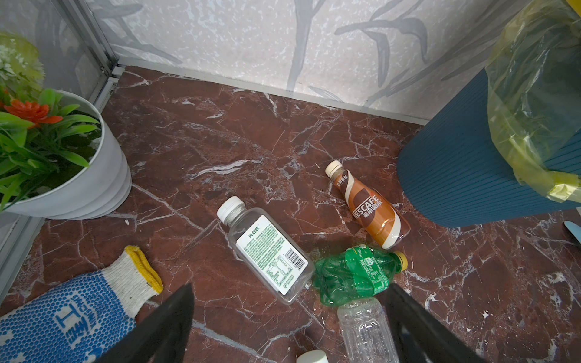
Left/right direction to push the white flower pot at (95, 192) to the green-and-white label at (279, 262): right.
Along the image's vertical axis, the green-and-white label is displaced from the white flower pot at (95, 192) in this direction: down.
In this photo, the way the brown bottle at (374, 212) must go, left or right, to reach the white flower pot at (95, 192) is left.
